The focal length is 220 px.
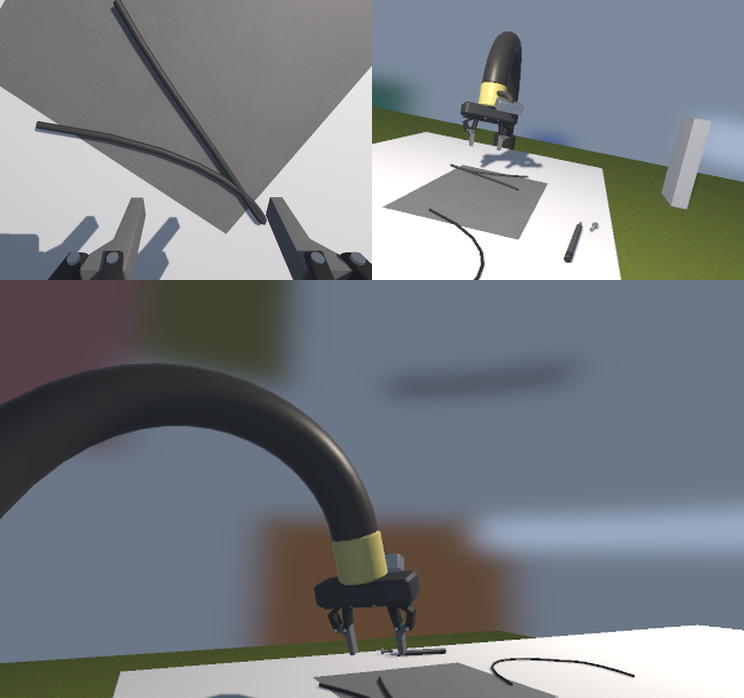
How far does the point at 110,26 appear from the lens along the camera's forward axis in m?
0.156

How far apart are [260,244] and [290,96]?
0.140m

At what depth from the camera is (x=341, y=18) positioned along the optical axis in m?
0.171

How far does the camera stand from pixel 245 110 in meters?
0.177

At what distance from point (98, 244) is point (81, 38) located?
0.168 meters

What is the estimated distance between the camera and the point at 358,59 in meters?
0.178

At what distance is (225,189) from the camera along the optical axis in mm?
189

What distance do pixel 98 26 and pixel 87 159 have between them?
0.323ft

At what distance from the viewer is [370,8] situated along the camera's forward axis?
0.172 metres

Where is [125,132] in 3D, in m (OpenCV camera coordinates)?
(-0.048, -0.006, 0.171)

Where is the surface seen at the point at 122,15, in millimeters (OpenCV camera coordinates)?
(-43, -83, 151)

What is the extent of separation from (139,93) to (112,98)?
0.065 feet

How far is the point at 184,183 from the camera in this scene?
0.605ft

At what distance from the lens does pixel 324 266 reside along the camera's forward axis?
77 millimetres

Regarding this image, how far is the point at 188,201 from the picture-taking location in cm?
18.8

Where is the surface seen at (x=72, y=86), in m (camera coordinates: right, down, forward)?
(-0.084, -0.039, 0.161)
